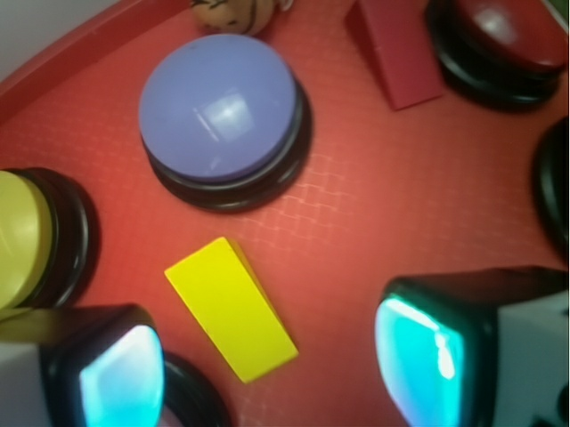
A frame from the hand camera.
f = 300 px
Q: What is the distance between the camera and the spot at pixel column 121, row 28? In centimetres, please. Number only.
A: 16.9
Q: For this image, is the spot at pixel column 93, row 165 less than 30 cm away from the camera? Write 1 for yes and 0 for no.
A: 1
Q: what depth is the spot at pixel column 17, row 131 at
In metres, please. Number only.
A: 0.173
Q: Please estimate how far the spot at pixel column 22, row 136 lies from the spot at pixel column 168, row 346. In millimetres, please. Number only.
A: 159
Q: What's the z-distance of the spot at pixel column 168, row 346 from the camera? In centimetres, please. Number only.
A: 14.1
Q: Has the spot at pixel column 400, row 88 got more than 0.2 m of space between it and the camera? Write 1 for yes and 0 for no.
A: 0
